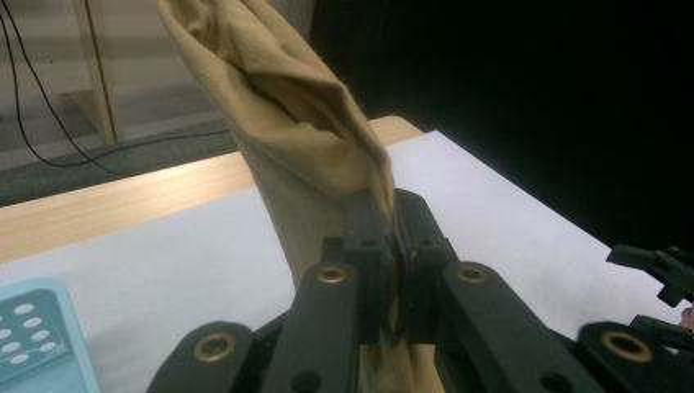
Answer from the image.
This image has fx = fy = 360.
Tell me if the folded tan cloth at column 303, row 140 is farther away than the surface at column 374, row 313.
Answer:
yes
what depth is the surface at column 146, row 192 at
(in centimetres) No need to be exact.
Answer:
about 43 cm
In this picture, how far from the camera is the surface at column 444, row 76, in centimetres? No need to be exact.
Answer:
about 121 cm
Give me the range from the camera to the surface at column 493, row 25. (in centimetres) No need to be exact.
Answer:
about 104 cm
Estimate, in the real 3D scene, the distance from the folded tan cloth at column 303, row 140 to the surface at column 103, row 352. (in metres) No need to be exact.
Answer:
about 0.29 m
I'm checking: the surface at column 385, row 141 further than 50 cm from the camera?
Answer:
yes
